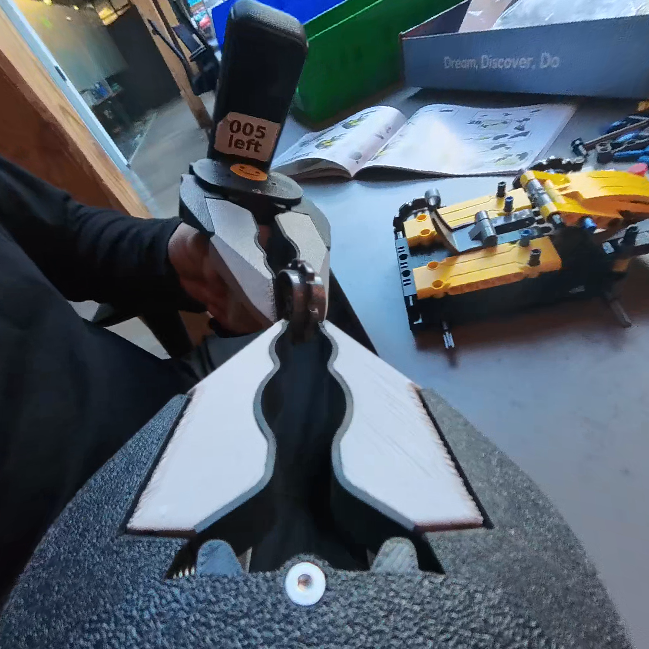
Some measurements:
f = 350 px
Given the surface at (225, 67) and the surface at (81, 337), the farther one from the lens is the surface at (81, 337).
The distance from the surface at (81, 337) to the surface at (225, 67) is 22 cm.
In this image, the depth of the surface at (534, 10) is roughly 41 cm.
